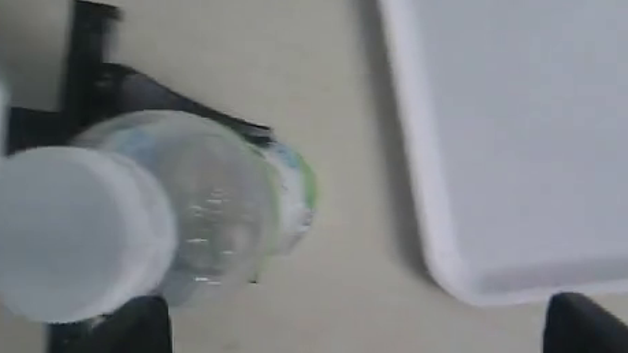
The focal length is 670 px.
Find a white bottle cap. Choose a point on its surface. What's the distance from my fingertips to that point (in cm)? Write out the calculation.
Where the fingertips would meet: pixel (361, 345), depth ≈ 12.0 cm
White bottle cap: pixel (73, 225), depth ≈ 14.6 cm
Forward = object depth - fingertip depth = 14.6 - 12.0 = 2.6 cm
Right of the fingertips ≈ -6.2 cm
Down from the fingertips ≈ -1.9 cm
Straight-line distance = sqrt(forward^2 + right^2 + down^2) = sqrt(2.6^2 + (-6.2)^2 + (-1.9)^2) = 7.0 cm
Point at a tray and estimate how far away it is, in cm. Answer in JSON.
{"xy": [587, 86], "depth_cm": 36.9}
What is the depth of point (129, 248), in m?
0.147
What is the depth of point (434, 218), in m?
0.367
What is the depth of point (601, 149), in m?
0.367
